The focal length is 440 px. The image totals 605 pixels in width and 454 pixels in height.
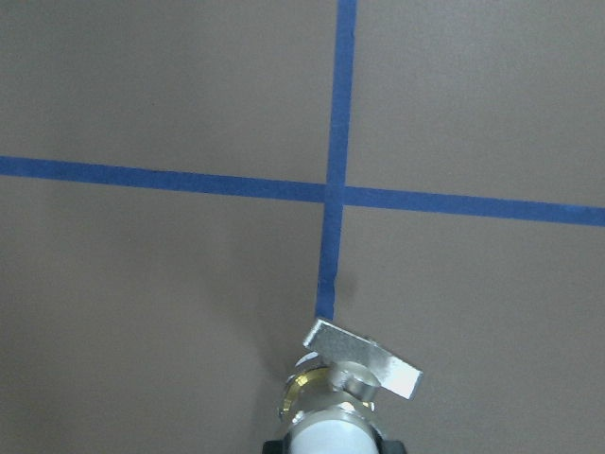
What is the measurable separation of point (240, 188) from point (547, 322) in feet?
0.583

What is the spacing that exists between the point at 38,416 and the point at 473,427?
0.235m

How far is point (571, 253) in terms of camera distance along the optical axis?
232 millimetres

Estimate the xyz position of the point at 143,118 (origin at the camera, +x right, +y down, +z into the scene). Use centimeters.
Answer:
(-8.4, -5.8, 23.0)

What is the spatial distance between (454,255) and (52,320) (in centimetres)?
21.7

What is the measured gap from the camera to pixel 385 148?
0.230 m

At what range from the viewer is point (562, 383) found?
23.4cm

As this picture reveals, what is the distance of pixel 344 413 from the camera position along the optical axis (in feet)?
0.505

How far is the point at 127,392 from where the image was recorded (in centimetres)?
23.5

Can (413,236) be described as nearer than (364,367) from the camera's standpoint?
No

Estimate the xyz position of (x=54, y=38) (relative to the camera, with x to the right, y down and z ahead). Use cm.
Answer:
(-13.0, -10.0, 22.9)

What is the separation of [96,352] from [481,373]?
20.6 cm

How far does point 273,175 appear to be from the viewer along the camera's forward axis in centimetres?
23.1

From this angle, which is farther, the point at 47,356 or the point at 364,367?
the point at 47,356

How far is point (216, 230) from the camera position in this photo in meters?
0.232

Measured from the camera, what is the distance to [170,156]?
231 millimetres

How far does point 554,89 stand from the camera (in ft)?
0.749

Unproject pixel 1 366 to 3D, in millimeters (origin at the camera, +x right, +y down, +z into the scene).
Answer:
(-162, 74, 235)

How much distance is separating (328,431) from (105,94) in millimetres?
197

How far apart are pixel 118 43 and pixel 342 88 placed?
11.9 cm

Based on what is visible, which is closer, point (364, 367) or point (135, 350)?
point (364, 367)
